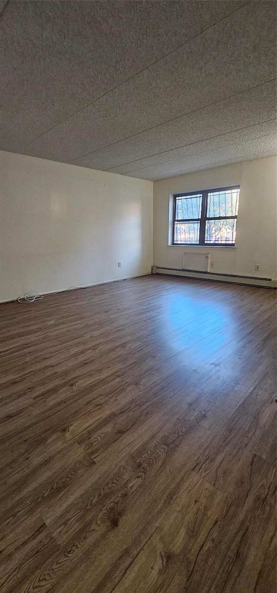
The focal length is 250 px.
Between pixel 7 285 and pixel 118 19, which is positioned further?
pixel 7 285

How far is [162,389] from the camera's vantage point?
1.88 metres

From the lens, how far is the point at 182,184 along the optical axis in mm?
6012

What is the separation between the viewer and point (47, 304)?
4.18 m

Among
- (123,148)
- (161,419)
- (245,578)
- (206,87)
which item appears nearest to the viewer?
(245,578)

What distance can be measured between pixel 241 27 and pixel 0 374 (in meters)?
3.15

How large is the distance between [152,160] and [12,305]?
3.69m

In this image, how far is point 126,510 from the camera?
1.06 meters

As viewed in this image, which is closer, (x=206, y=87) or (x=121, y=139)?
(x=206, y=87)

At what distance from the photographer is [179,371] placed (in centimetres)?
212

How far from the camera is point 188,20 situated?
1598 millimetres

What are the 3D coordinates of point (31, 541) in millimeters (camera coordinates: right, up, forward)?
(-413, -946, 947)

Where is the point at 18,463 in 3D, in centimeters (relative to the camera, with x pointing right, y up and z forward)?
(-62, -87, 128)

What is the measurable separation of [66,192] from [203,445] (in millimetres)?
4853

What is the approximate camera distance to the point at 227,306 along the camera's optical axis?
12.9ft

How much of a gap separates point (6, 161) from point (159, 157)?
2612 millimetres

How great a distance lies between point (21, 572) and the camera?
860 mm

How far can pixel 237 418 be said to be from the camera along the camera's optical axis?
1.58m

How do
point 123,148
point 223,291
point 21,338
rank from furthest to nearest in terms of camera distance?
1. point 223,291
2. point 123,148
3. point 21,338

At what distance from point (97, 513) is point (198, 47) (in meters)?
2.96

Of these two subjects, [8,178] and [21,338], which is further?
[8,178]

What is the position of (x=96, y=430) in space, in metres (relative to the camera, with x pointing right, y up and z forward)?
(-0.25, -0.81, 1.49)

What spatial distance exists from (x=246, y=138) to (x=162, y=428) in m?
4.15
